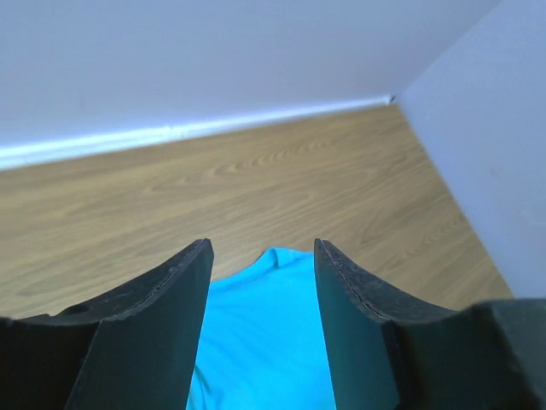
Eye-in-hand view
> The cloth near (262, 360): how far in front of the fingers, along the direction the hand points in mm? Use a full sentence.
In the pointing direction, the distance still to close between the jaws and the cloth is 26 millimeters.
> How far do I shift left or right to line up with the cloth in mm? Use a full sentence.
Taken left-right from the claw, the cloth is located 9 millimeters to the left.
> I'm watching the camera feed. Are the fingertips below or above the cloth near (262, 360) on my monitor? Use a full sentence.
The fingertips appear above the cloth near (262, 360) in the frame.
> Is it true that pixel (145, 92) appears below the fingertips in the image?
No.
